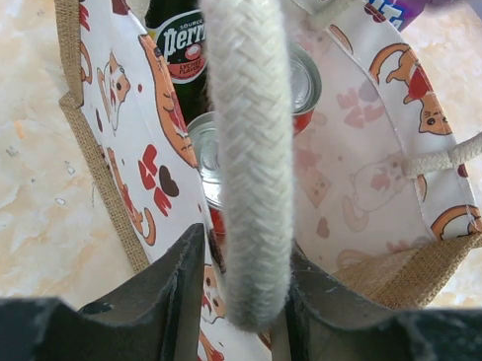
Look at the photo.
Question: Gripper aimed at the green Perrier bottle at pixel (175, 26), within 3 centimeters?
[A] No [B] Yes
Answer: A

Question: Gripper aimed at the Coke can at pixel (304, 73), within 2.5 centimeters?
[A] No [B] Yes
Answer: A

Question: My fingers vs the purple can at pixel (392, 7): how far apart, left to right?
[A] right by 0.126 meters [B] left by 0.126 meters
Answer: A

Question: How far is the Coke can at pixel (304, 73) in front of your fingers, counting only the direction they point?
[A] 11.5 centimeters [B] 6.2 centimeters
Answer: A

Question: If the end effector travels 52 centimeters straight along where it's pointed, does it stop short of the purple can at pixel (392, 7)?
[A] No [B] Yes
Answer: A

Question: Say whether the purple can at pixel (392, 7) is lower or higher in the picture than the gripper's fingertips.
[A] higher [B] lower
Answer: A

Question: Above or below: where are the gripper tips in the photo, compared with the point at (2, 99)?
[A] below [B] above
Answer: A

